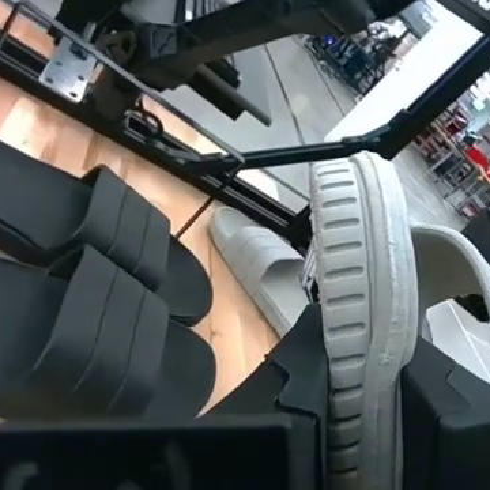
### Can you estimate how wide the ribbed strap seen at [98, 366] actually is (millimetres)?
Approx. 72 mm.

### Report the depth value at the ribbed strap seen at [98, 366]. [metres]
Approx. 0.258 m.

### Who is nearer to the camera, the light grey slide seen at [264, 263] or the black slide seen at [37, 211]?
The black slide.

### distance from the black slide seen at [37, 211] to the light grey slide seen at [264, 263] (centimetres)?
Approx. 30.1 cm.

